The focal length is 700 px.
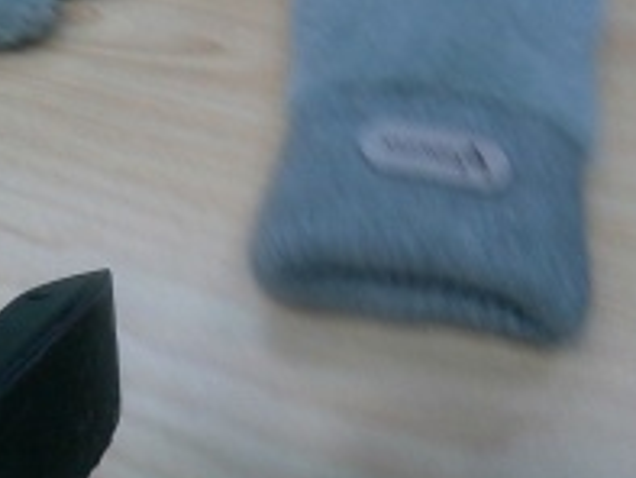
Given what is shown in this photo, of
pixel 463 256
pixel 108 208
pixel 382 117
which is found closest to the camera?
pixel 463 256

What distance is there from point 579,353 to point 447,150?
0.06 metres

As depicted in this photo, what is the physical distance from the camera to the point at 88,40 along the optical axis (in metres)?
0.25

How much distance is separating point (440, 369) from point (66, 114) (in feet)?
0.48

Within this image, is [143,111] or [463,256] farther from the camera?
[143,111]

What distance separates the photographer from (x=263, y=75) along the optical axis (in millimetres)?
245

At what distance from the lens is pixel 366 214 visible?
6.48 inches

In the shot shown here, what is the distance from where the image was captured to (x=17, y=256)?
19.6 cm

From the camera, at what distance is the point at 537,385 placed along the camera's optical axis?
175 mm

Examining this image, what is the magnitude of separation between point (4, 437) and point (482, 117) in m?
0.15

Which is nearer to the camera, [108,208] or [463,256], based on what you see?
[463,256]

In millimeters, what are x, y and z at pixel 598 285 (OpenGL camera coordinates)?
(78, -13, -194)

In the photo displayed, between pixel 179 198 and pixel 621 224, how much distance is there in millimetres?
131

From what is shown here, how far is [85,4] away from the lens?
26.7cm

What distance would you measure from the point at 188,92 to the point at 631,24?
0.17m

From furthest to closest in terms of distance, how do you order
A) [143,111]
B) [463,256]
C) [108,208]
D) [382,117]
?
[143,111] → [108,208] → [382,117] → [463,256]

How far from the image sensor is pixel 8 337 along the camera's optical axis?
76mm

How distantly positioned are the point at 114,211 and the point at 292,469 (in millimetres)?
94

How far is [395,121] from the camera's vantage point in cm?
18.2

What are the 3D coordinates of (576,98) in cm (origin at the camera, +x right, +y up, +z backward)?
(7.5, 4.1, -20.7)

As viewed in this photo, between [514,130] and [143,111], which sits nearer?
[514,130]

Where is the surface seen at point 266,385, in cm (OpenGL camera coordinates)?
(-1.3, -3.7, -17.4)

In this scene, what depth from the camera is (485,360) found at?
0.18m
